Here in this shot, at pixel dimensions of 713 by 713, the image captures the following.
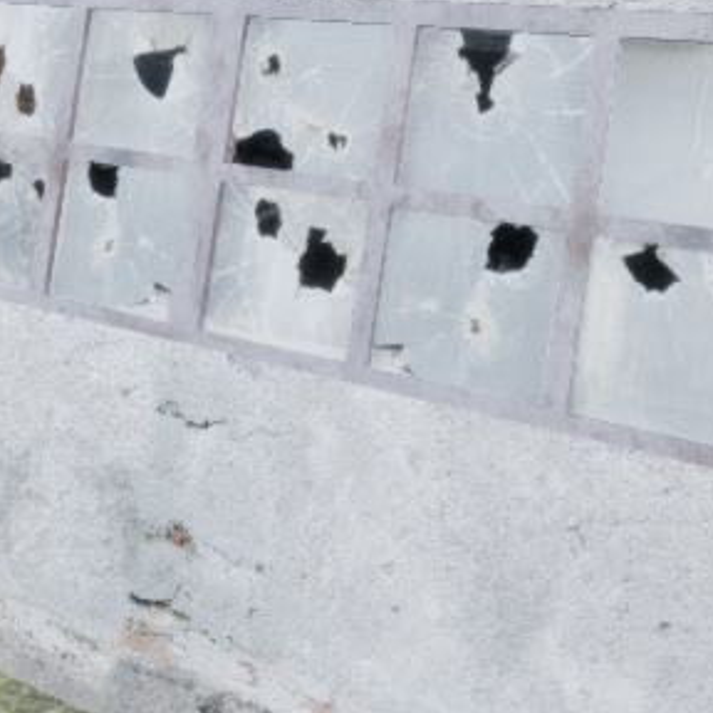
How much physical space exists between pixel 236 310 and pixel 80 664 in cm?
745

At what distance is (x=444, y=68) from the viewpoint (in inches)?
623

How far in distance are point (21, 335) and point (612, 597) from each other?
459cm

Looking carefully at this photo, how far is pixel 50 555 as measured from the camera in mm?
6396

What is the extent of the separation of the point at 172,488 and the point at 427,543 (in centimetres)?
188

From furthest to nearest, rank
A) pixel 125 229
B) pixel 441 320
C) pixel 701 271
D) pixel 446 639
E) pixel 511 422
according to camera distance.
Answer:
pixel 701 271 → pixel 125 229 → pixel 441 320 → pixel 446 639 → pixel 511 422

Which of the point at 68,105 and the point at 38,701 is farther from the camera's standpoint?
the point at 38,701

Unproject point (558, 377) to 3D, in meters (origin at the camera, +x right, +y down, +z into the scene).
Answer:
(1.20, 0.09, 4.70)

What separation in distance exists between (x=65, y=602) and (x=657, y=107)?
15273mm

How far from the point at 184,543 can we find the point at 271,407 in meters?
1.17

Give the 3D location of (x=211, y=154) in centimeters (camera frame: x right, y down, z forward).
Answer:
(-102, -145, 552)

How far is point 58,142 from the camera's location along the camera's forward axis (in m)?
6.07

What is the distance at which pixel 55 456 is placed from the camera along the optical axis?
20.7 ft

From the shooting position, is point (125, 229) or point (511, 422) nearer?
point (511, 422)

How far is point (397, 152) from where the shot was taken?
4942 mm

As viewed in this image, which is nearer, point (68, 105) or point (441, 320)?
point (68, 105)

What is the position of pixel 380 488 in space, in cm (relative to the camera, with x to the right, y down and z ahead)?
(17, 78, 522)

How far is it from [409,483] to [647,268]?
18240 mm

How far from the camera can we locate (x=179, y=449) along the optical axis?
583cm

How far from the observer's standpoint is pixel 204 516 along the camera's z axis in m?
5.79

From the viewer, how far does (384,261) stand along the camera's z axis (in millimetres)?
5125

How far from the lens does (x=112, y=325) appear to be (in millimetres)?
6014

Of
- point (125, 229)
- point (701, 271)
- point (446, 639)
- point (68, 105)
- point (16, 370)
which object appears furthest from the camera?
point (701, 271)
